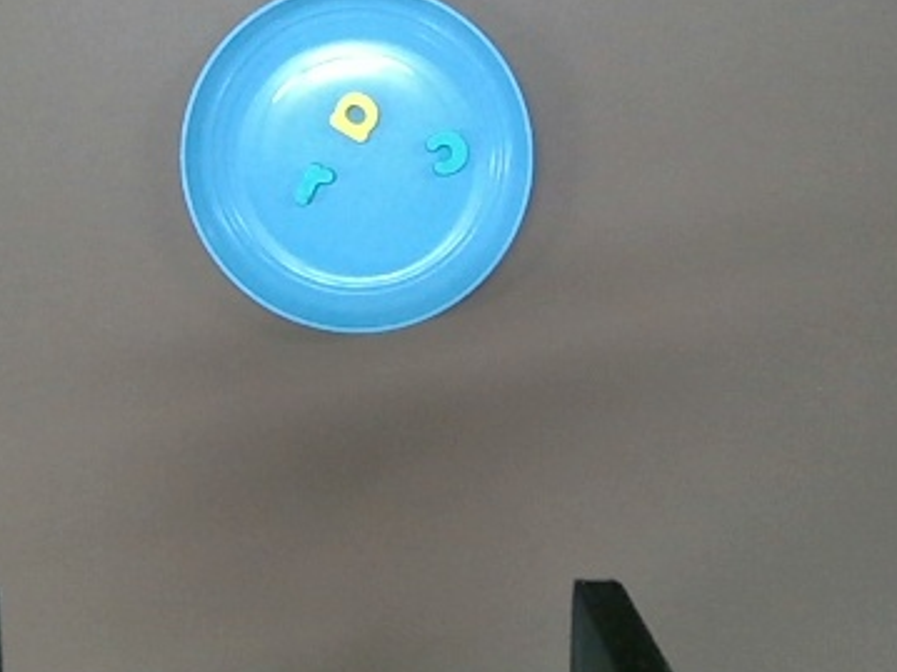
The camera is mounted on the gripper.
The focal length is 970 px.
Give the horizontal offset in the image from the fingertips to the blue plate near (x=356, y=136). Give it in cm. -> right by 1.3
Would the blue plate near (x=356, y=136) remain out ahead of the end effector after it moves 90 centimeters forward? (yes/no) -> No.
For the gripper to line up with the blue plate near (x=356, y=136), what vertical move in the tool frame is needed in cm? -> up by 8.4
